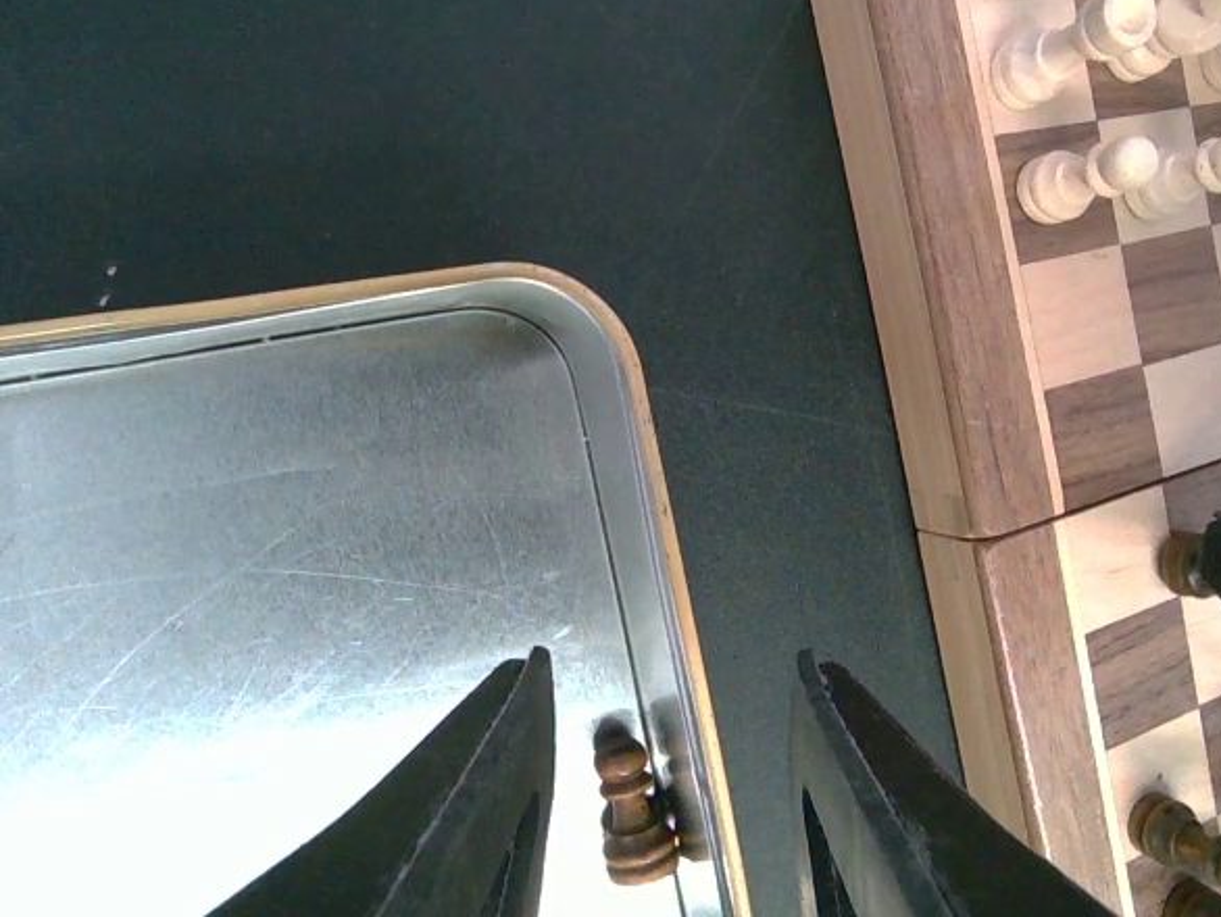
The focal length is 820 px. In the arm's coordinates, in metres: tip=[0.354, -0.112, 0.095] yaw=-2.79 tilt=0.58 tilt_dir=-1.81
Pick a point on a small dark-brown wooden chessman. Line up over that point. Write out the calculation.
Small dark-brown wooden chessman: at (636, 834)
Going straight down, the gripper lands at: (545, 586)
Offset right in the image ≈ 0.017 m
Offset up in the image ≈ -0.051 m
Image right, in the arm's axes = (cos(yaw), sin(yaw)) = (cos(-2.79), sin(-2.79)) = (-0.939, -0.344)
Image up, in the arm's axes = (-sin(yaw), cos(yaw)) = (0.344, -0.939)
Move = offset right * image right + offset up * image up = 0.017 * (-0.939, -0.344) + (-0.051) * (0.344, -0.939) = (-0.034, 0.042) m
Goal = tip + move = (0.354, -0.112) + (-0.034, 0.042) = (0.320, -0.070) m
Length of the move = sqrt((-0.034)^2 + 0.042^2) = 0.054 m
Lined up before moving (within 0.02 m)? 0.054 >= 0.02, so no
